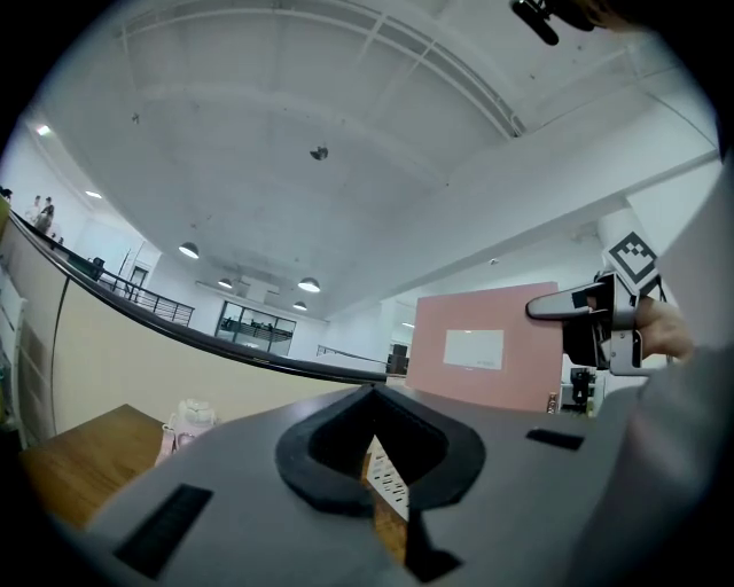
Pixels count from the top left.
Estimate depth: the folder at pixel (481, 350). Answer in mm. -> approx. 235 mm
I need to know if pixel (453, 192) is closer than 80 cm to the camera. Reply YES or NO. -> NO
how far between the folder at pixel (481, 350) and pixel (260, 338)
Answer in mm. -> approx. 7588 mm
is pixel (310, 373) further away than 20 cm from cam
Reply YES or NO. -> YES
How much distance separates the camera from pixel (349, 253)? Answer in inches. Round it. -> approx. 173 in
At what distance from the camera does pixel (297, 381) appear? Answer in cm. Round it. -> approx. 45 cm
